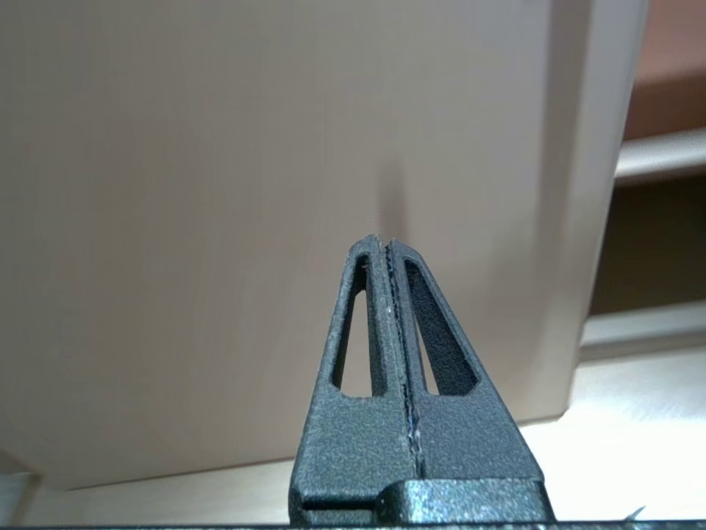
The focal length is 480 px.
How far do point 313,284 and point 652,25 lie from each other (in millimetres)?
574

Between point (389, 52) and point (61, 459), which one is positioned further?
point (61, 459)

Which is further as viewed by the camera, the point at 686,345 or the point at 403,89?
the point at 686,345

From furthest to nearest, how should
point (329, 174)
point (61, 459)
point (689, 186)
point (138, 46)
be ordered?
1. point (689, 186)
2. point (61, 459)
3. point (329, 174)
4. point (138, 46)

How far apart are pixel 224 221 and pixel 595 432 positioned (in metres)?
0.691

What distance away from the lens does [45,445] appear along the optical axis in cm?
77.9

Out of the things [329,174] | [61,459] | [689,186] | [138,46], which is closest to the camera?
[138,46]

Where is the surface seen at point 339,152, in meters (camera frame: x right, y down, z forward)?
(-0.015, -0.108, 0.461)

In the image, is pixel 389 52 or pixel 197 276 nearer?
pixel 389 52

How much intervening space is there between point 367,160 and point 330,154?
3.7cm

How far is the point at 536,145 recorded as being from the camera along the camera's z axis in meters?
0.471

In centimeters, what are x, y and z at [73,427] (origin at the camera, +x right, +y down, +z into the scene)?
(-45.1, 26.0, 74.6)

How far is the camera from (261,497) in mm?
817

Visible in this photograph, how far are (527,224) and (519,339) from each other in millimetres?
205

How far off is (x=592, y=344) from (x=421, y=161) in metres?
0.575

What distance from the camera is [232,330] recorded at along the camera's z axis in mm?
616

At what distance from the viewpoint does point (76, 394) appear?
27.14 inches

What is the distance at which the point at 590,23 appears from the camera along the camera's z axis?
400mm

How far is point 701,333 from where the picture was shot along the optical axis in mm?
845

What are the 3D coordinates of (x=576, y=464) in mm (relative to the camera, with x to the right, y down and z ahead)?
(357, 319, 768)

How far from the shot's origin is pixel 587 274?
0.593m

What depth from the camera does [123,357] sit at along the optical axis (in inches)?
25.10

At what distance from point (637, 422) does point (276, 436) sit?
0.602 meters
